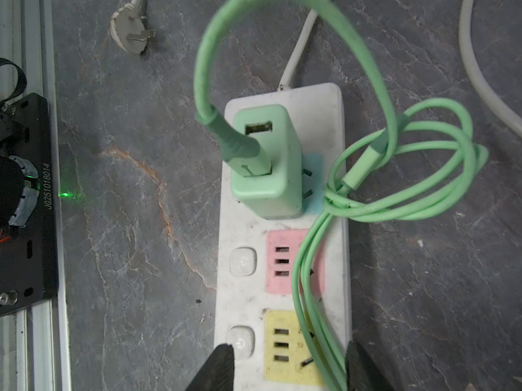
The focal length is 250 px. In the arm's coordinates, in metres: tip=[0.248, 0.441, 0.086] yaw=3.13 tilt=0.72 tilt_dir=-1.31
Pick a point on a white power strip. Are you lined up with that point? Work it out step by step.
White power strip: at (249, 305)
Where the gripper would land if lowered vertically: (305, 338)
Error right in the image ≈ -0.033 m
Error up in the image ≈ 0.015 m
Image right, in the arm's axes = (cos(yaw), sin(yaw)) = (cos(3.13), sin(3.13)) = (-1.000, 0.012)
Image up, in the arm's axes = (-sin(yaw), cos(yaw)) = (-0.012, -1.000)
Move = error right × image right + error up × image up = -0.033 × (-1.000, 0.012) + 0.015 × (-0.012, -1.000) = (0.033, -0.015) m
Goal = tip + move = (0.248, 0.441) + (0.033, -0.015) = (0.281, 0.426) m
Length of the move = √(0.033² + (-0.015)²) = 0.036 m
Lined up (within 0.02 m)? 0.036 ≥ 0.02, so no
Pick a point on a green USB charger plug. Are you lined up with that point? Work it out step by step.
Green USB charger plug: at (262, 128)
Where the gripper would land if lowered vertically: (305, 338)
Error right in the image ≈ -0.011 m
Error up in the image ≈ 0.090 m
Image right, in the arm's axes = (cos(yaw), sin(yaw)) = (cos(3.13), sin(3.13)) = (-1.000, 0.012)
Image up, in the arm's axes = (-sin(yaw), cos(yaw)) = (-0.012, -1.000)
Move = error right × image right + error up × image up = -0.011 × (-1.000, 0.012) + 0.090 × (-0.012, -1.000) = (0.010, -0.090) m
Goal = tip + move = (0.248, 0.441) + (0.010, -0.090) = (0.258, 0.351) m
Length of the move = √(0.010² + (-0.090)²) = 0.091 m
Lined up (within 0.02 m)? 0.091 ≥ 0.02, so no
